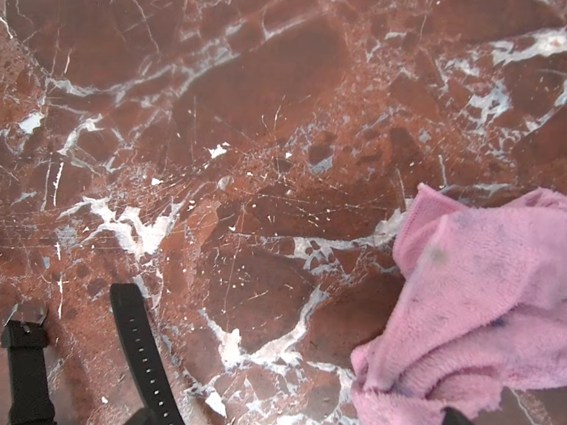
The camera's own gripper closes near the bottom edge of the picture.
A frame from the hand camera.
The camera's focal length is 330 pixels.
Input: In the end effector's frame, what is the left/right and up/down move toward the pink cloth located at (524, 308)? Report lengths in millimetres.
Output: Move 125 millimetres to the right and 28 millimetres down.
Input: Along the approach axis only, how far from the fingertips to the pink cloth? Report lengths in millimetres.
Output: 85 millimetres from the fingertips.
